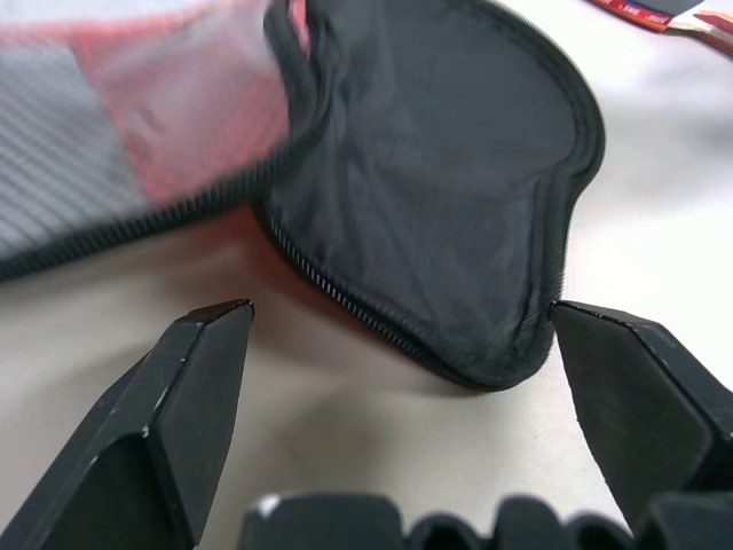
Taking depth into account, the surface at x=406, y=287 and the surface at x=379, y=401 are 37mm apart.
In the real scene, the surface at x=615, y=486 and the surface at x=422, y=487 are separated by 56mm, point to point.
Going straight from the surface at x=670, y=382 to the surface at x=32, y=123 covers 206mm.
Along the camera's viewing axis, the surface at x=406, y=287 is 146mm out.
